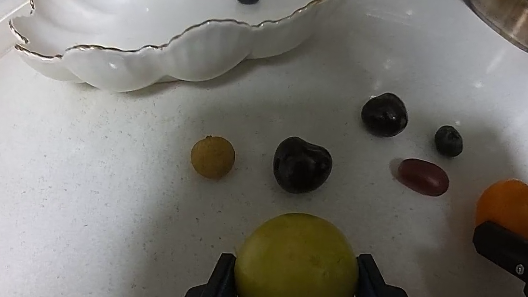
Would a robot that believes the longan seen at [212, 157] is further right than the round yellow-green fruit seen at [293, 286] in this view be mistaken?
yes
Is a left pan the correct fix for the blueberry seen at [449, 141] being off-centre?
no
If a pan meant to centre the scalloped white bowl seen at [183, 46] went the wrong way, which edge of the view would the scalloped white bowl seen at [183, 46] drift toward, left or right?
left
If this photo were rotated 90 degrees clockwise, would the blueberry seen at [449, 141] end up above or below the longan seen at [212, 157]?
below
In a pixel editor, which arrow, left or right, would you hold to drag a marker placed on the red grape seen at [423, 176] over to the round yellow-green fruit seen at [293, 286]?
left
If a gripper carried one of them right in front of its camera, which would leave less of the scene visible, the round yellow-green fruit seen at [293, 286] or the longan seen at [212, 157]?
the round yellow-green fruit
